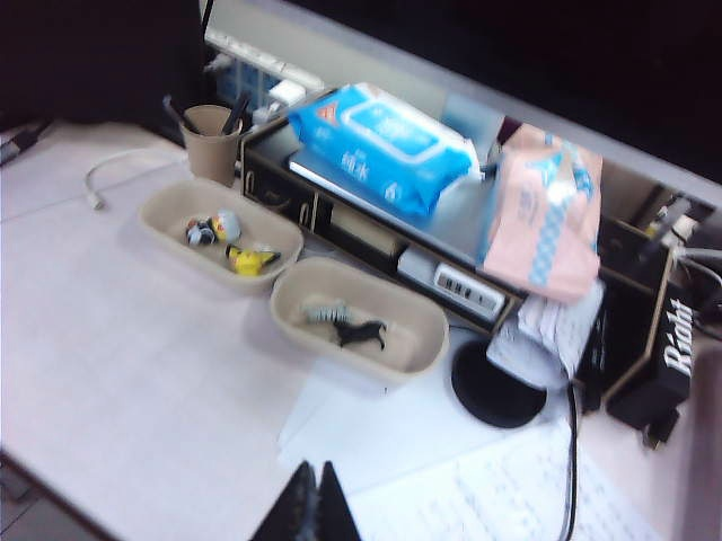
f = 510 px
The spot at <208, 383> is at a depth of 0.50 m.
The range from the camera to the black four-legged doll at <361, 334> is 0.56 m.
In this image, the depth of the tiny white-grey striped doll at <320, 311> is roughly 0.57 m.
